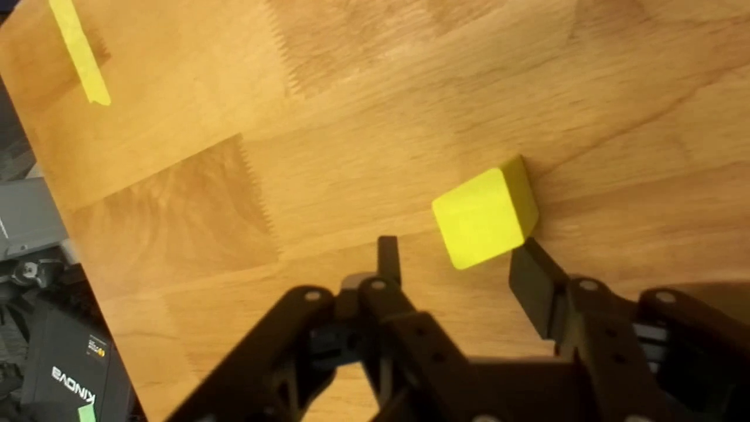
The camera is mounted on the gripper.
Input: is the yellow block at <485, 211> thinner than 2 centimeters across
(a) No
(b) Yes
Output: (a)
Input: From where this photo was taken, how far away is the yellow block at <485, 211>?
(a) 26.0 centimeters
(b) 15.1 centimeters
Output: (b)
